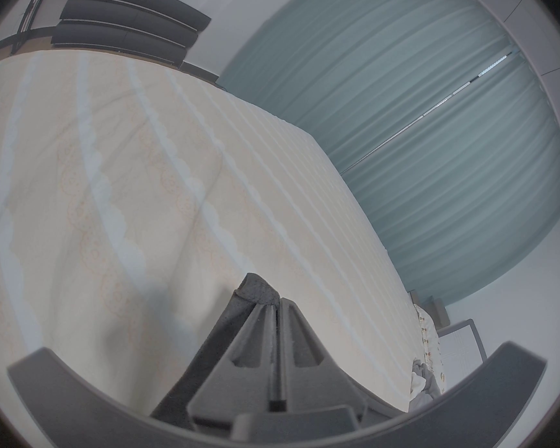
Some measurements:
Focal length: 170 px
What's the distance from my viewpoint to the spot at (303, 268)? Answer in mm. approximately 213 mm
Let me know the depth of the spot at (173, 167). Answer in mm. approximately 137 mm
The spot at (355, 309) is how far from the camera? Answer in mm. approximately 269 mm
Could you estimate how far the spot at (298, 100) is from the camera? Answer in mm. approximately 1222 mm
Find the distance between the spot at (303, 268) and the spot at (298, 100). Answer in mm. approximately 1503 mm
